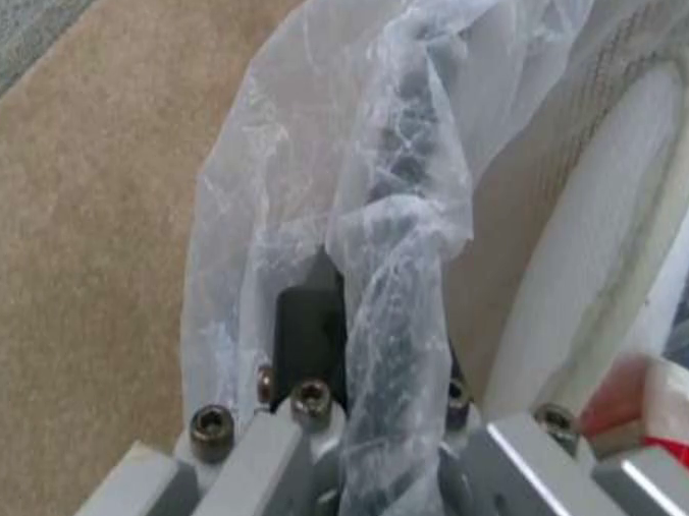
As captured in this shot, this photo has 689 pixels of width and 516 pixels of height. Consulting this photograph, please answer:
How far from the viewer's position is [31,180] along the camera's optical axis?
0.436 metres

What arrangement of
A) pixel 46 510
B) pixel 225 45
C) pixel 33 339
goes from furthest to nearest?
pixel 225 45 → pixel 33 339 → pixel 46 510

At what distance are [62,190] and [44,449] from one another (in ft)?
0.611

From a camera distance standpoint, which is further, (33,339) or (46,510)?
(33,339)

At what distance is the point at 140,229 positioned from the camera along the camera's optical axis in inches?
17.47

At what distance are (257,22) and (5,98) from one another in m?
0.286

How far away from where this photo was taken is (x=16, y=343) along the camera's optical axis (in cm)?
37.1

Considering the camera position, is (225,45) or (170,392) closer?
(170,392)

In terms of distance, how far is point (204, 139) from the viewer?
1.666 feet

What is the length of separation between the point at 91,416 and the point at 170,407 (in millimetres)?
60

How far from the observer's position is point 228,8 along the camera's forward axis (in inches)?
23.86

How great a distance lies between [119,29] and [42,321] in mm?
286

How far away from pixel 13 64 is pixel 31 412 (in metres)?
0.297

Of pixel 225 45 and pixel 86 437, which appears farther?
pixel 225 45

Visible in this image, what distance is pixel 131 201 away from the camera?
1.491 ft

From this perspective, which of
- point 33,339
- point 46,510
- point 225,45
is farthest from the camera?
point 225,45

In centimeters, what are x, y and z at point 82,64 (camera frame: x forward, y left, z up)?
(51.2, 28.2, 15.6)

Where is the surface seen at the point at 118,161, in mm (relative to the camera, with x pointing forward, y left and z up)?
(470, 222, 71)

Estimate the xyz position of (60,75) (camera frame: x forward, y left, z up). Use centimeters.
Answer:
(49.8, 29.8, 14.4)

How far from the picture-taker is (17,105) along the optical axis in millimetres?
469

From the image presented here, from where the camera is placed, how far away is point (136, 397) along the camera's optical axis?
37.9 centimetres

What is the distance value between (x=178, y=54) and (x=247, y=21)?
0.096 m

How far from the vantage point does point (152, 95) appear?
1.698 feet
